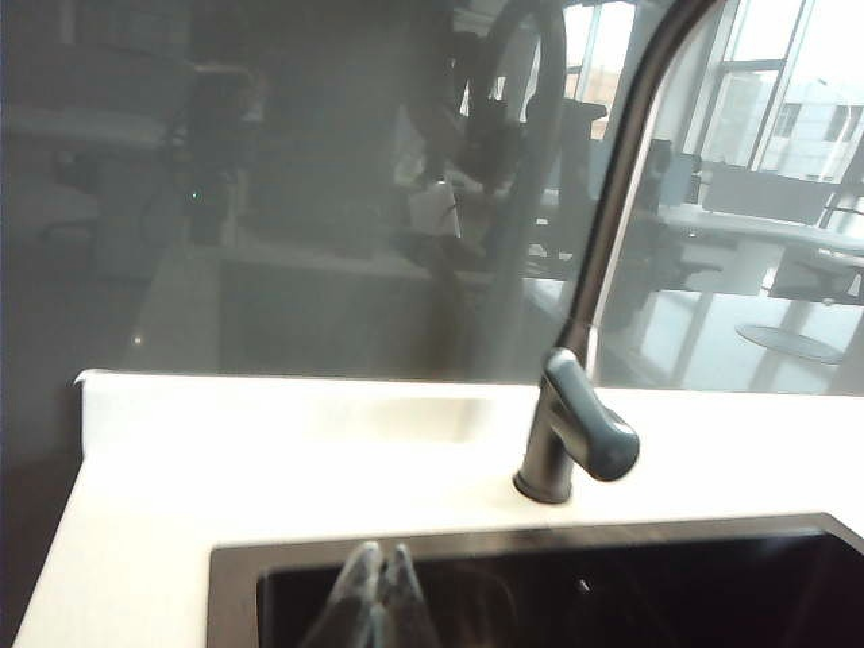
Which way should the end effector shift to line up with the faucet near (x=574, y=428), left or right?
right

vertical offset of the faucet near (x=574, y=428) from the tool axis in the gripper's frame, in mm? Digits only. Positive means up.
-185

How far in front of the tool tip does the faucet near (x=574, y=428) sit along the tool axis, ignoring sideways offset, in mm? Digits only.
269

